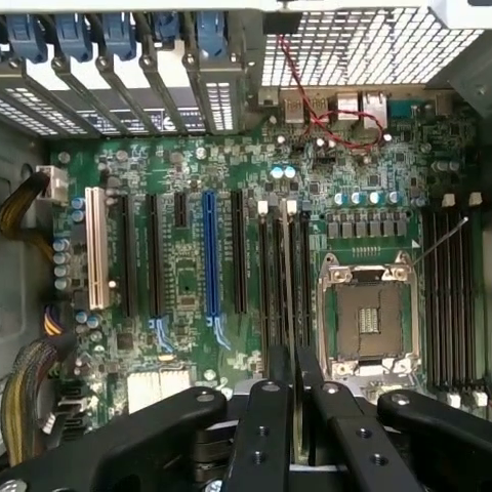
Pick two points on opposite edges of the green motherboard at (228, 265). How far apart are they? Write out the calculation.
Actual span ~ 27.2 cm
Endpoints: (60, 287), (423, 241)
Span in the image = sqrt((423 - 60)**2 + (287 - 241)**2) = 366 px
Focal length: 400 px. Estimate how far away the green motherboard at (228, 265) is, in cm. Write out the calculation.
Depth = focal length * actual span / span in the image = 400 * 27.2 / 366 = 29.7 cm
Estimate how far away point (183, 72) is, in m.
0.20
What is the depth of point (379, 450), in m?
0.08
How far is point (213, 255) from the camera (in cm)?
29.4
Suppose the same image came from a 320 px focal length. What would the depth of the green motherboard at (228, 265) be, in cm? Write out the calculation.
Depth = focal length * actual span / span in the image = 320 * 27.2 / 366 = 23.8 cm
